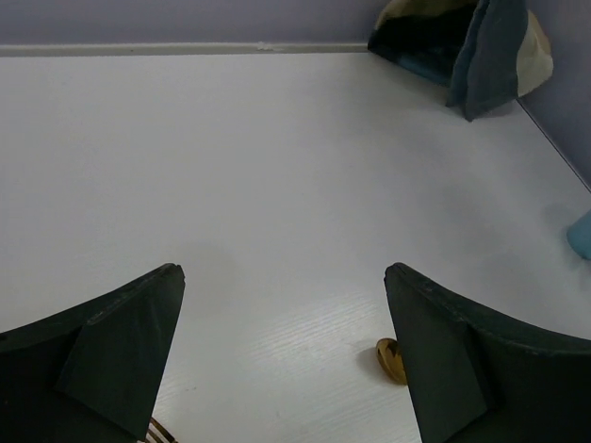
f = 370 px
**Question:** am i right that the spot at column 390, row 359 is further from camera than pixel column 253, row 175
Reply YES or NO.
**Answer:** NO.

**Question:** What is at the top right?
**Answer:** It is a piece of cloth with differently coloured sections.

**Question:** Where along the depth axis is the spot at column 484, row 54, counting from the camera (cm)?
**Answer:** 61.0 cm.

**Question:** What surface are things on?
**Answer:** They are on a plain, smooth white surface.

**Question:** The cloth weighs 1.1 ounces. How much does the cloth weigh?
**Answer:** The cloth weighs 1.1 ounces.

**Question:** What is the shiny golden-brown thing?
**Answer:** It is a small, rounded, glossy object, partly hidden by a gripper finger, and I can't tell exactly what it is.

